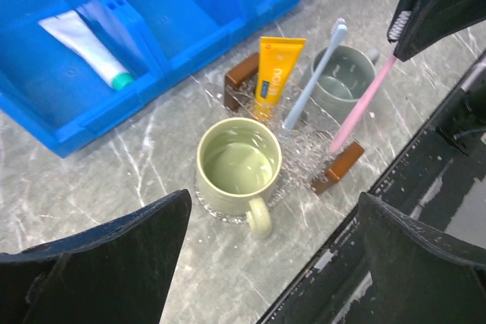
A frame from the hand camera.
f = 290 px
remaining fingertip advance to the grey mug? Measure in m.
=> The along-axis distance from the fingertips to the grey mug works out to 0.306 metres.
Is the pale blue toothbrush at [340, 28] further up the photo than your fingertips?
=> Yes.
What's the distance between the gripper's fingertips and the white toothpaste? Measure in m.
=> Straight-line range from the fingertips to the white toothpaste: 0.438 metres.
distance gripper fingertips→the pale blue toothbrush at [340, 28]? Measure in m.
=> The pale blue toothbrush sits 0.194 metres from the gripper's fingertips.
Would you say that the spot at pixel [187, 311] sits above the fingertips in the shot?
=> No.
